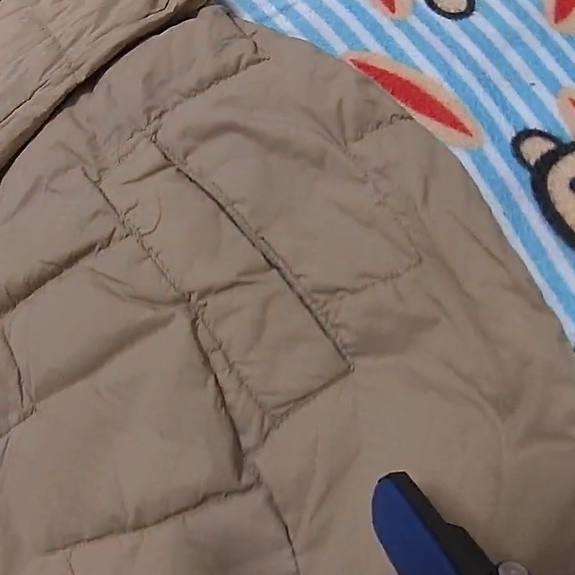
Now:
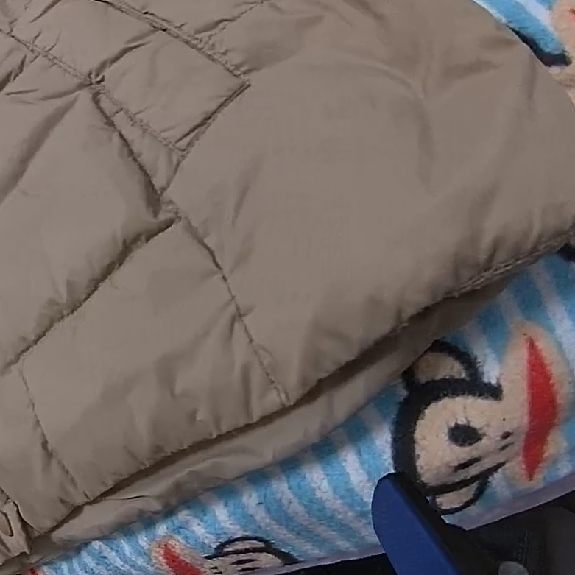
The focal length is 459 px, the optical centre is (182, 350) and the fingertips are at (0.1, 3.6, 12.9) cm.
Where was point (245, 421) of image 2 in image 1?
out of view
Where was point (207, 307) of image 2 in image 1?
[273, 574]
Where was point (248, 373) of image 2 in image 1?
out of view
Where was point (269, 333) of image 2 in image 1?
out of view
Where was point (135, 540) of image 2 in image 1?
out of view
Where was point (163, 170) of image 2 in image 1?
[254, 433]
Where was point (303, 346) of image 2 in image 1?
out of view
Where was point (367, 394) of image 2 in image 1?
out of view
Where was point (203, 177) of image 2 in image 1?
[293, 457]
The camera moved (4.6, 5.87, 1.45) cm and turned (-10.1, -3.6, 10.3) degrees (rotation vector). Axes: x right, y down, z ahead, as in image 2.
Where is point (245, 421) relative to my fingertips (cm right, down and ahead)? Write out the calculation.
Match in image 1: out of view, so can't triangulate
Depth by eye ≈ 13.9 cm
Right of the camera = (x - centre x) · depth / focal length = (245 - 182) · 13.9 / 459 = 1.9 cm
Down from the camera = (y - centre y) · depth / focal length = (421 - 350) · 13.9 / 459 = 2.2 cm
From the fingertips = (right, down, depth) - fingertips = (1.9, 2.2, 13.9) - (0.1, 3.6, 12.9) = (1.8, -1.4, 1.0) cm
Is that point where the fingertips would close? maybe
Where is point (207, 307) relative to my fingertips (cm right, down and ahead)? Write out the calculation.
Match in image 1: (273, 574)
Lens distortion: too large to triangulate
Depth by eye ≈ 14.1 cm
Right of the camera = (x - centre x) · depth / focal length = (207 - 182) · 14.1 / 459 = 0.8 cm
Down from the camera = (y - centre y) · depth / focal length = (307 - 350) · 14.1 / 459 = -1.3 cm
From the fingertips = (right, down, depth) - fingertips = (0.8, -1.3, 14.1) - (0.1, 3.6, 12.9) = (0.7, -4.9, 1.2) cm
Is that point where the fingertips would close? no
